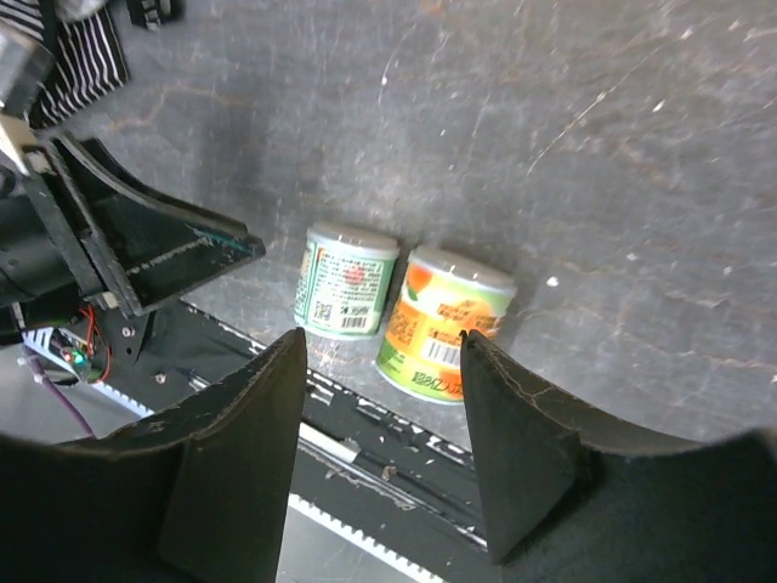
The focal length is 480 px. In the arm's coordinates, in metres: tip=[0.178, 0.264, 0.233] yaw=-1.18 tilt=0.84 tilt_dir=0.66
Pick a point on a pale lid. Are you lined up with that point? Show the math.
Pale lid: at (449, 264)
Where the gripper would land if lowered vertically: (452, 299)
Offset right in the image ≈ -0.002 m
Offset up in the image ≈ 0.021 m
Image right, in the arm's axes = (cos(yaw), sin(yaw)) = (cos(-1.18), sin(-1.18)) = (0.381, -0.925)
Image up, in the arm's axes = (-sin(yaw), cos(yaw)) = (0.925, 0.381)
Move = offset right × image right + offset up × image up = -0.002 × (0.381, -0.925) + 0.021 × (0.925, 0.381) = (0.019, 0.010) m
New position = tip + move = (0.178, 0.264) + (0.019, 0.010) = (0.197, 0.274) m
Distance to move = √(0.019² + 0.010²) = 0.021 m
Lined up (within 0.02 m)? 0.021 ≥ 0.02, so no
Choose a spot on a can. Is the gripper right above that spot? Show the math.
Can: at (349, 261)
Where the gripper would land if lowered vertically: (452, 299)
Offset right in the image ≈ -0.070 m
Offset up in the image ≈ 0.022 m
Image right, in the arm's axes = (cos(yaw), sin(yaw)) = (cos(-1.18), sin(-1.18)) = (0.381, -0.925)
Image up, in the arm's axes = (-sin(yaw), cos(yaw)) = (0.925, 0.381)
Move = offset right × image right + offset up × image up = -0.070 × (0.381, -0.925) + 0.022 × (0.925, 0.381) = (-0.006, 0.073) m
New position = tip + move = (0.178, 0.264) + (-0.006, 0.073) = (0.172, 0.337) m
Distance to move = √((-0.006)² + 0.073²) = 0.073 m
Lined up (within 0.02 m)? 0.073 ≥ 0.02, so no
